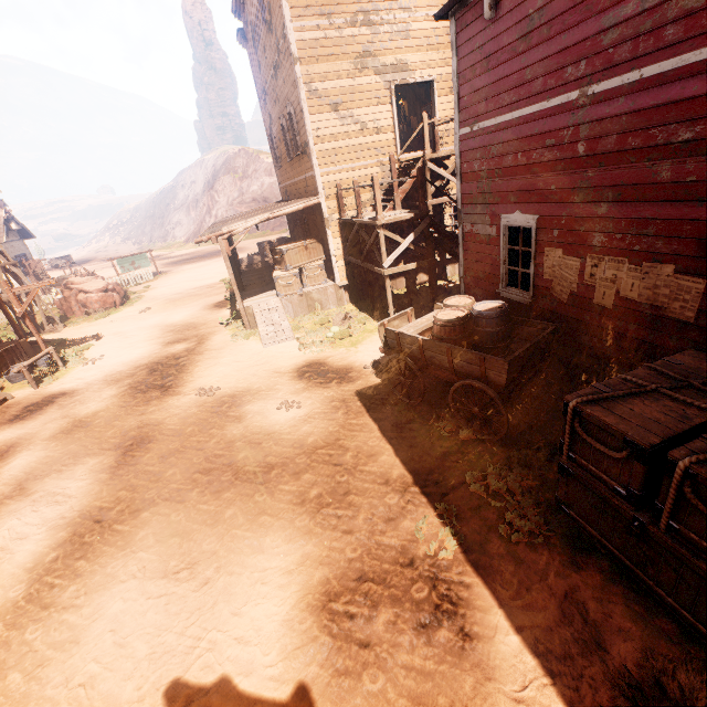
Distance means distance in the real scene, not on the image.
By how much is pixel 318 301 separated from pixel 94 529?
1009cm

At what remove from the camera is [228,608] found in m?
4.38

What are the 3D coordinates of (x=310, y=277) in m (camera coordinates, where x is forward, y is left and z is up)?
(14.22, 1.71, 3.04)

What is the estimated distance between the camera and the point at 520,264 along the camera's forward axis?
721 cm

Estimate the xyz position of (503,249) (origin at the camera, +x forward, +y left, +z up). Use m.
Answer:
(7.45, -3.15, 2.20)

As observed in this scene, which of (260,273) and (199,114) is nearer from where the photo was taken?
(260,273)

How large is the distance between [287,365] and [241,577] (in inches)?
248

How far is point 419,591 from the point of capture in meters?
4.20

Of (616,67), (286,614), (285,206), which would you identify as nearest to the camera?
(286,614)

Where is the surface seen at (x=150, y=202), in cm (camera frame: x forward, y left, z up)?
(7362, 4222, 3141)

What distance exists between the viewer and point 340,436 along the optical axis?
7.02 metres

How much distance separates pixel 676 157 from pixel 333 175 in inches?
409

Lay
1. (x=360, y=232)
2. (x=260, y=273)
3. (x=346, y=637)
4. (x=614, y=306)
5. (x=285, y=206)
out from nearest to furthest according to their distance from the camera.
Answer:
(x=346, y=637), (x=614, y=306), (x=360, y=232), (x=285, y=206), (x=260, y=273)

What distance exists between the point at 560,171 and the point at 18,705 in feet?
32.6

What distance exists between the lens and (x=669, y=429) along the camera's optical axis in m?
3.44

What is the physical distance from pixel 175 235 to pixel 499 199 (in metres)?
68.8

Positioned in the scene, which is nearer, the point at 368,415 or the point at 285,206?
the point at 368,415

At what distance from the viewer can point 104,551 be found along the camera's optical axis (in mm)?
5488

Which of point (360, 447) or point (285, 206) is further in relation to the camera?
point (285, 206)

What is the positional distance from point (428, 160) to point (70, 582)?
13273 millimetres

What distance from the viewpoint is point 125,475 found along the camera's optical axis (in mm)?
7055

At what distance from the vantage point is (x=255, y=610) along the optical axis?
4293 millimetres

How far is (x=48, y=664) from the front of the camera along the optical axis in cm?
416
